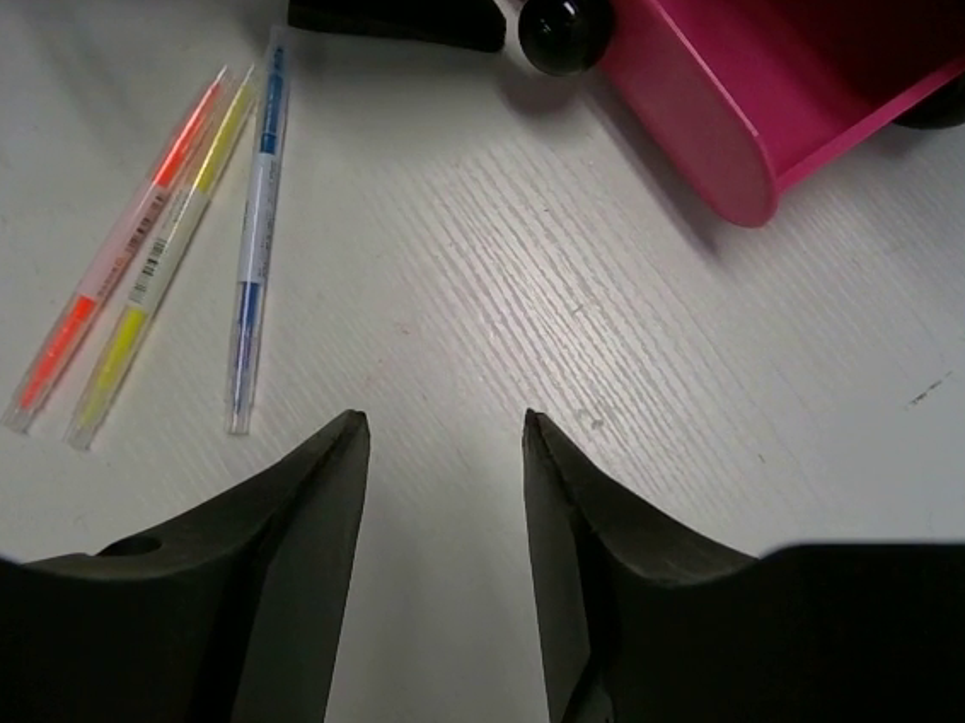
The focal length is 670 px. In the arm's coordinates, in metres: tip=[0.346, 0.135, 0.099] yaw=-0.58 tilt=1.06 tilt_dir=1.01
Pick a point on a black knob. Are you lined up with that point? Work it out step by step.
Black knob: pixel (565, 28)
Spot straight below the gripper: (461, 444)
Gap right in the picture: about 0.033 m
Gap up in the picture: about 0.128 m
Picture right, in the arm's axes = (cos(yaw), sin(yaw)) = (cos(-0.58), sin(-0.58)) = (0.836, -0.548)
Picture up, in the arm's axes = (-sin(yaw), cos(yaw)) = (0.548, 0.836)
Move = gap right * picture right + gap up * picture up = 0.033 * (0.836, -0.548) + 0.128 * (0.548, 0.836) = (0.098, 0.089) m
Target = tip + move = (0.346, 0.135) + (0.098, 0.089) = (0.444, 0.224) m
Distance to move = sqrt(0.098^2 + 0.089^2) = 0.132 m
Lined up (within 0.02 m)? 0.132 >= 0.02, so no
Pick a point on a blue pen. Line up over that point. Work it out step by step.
Blue pen: pixel (258, 229)
Spot straight below the gripper: (461, 444)
Gap right in the picture: about -0.076 m
Gap up in the picture: about 0.077 m
Picture right, in the arm's axes = (cos(yaw), sin(yaw)) = (cos(-0.58), sin(-0.58)) = (0.836, -0.548)
Picture up, in the arm's axes = (-sin(yaw), cos(yaw)) = (0.548, 0.836)
Move = gap right * picture right + gap up * picture up = -0.076 * (0.836, -0.548) + 0.077 * (0.548, 0.836) = (-0.021, 0.106) m
Target = tip + move = (0.346, 0.135) + (-0.021, 0.106) = (0.325, 0.241) m
Distance to move = sqrt((-0.021)^2 + 0.106^2) = 0.108 m
Lined up already (within 0.02 m)? 0.108 >= 0.02, so no
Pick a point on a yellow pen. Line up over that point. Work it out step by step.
Yellow pen: pixel (190, 203)
Spot straight below the gripper: (461, 444)
Gap right in the picture: about -0.102 m
Gap up in the picture: about 0.087 m
Picture right, in the arm's axes = (cos(yaw), sin(yaw)) = (cos(-0.58), sin(-0.58)) = (0.836, -0.548)
Picture up, in the arm's axes = (-sin(yaw), cos(yaw)) = (0.548, 0.836)
Move = gap right * picture right + gap up * picture up = -0.102 * (0.836, -0.548) + 0.087 * (0.548, 0.836) = (-0.038, 0.129) m
Target = tip + move = (0.346, 0.135) + (-0.038, 0.129) = (0.308, 0.264) m
Distance to move = sqrt((-0.038)^2 + 0.129^2) = 0.134 m
Lined up already (within 0.02 m)? 0.134 >= 0.02, so no
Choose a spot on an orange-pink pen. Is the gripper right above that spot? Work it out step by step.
Orange-pink pen: pixel (137, 220)
Spot straight below the gripper: (461, 444)
Gap right in the picture: about -0.122 m
Gap up in the picture: about 0.080 m
Picture right, in the arm's axes = (cos(yaw), sin(yaw)) = (cos(-0.58), sin(-0.58)) = (0.836, -0.548)
Picture up, in the arm's axes = (-sin(yaw), cos(yaw)) = (0.548, 0.836)
Move = gap right * picture right + gap up * picture up = -0.122 * (0.836, -0.548) + 0.080 * (0.548, 0.836) = (-0.058, 0.134) m
Target = tip + move = (0.346, 0.135) + (-0.058, 0.134) = (0.288, 0.269) m
Distance to move = sqrt((-0.058)^2 + 0.134^2) = 0.146 m
Lined up (within 0.02 m)? 0.146 >= 0.02, so no
